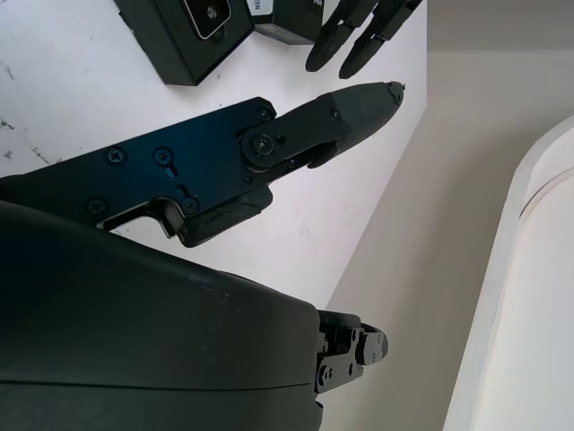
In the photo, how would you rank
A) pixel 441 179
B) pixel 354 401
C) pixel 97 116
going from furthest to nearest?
pixel 441 179 > pixel 354 401 > pixel 97 116

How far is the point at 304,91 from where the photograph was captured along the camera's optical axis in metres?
0.467

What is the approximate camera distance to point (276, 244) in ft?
1.661

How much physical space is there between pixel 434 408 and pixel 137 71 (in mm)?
917

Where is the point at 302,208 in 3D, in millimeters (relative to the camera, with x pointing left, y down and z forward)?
(-12, -12, 543)

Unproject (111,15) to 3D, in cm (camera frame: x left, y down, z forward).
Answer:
(12.7, -13.9, 24.3)

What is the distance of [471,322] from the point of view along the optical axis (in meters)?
0.890

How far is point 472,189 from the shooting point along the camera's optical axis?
1044 millimetres

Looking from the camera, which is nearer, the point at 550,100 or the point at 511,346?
the point at 511,346

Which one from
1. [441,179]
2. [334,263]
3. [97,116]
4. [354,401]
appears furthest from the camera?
[441,179]

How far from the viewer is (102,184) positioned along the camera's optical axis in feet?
0.229

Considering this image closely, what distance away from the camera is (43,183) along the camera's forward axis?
6.4cm

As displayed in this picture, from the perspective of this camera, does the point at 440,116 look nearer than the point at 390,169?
No

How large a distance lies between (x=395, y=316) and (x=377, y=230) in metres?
0.253

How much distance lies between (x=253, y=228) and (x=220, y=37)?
233 millimetres

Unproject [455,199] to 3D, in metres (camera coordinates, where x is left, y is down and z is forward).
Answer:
(-0.478, -0.049, 1.045)

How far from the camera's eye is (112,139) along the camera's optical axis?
268mm

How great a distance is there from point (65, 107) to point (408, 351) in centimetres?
90.7

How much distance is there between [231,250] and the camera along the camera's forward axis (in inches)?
16.64

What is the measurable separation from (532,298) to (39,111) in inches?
40.54

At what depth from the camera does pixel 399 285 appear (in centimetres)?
97.9

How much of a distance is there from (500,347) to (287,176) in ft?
2.331

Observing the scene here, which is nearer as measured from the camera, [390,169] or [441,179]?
[390,169]
